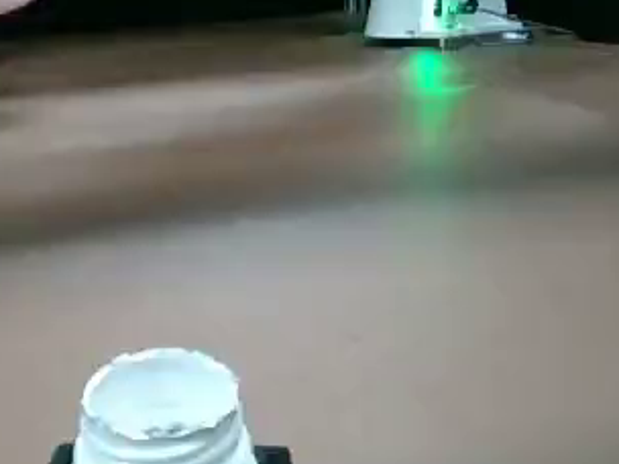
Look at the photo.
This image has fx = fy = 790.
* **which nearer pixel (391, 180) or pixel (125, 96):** Pixel (391, 180).
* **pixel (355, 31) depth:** 1310 mm.
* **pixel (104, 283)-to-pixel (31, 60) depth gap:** 836 mm.
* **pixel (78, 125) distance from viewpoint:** 676 mm.
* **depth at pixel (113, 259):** 364 mm.
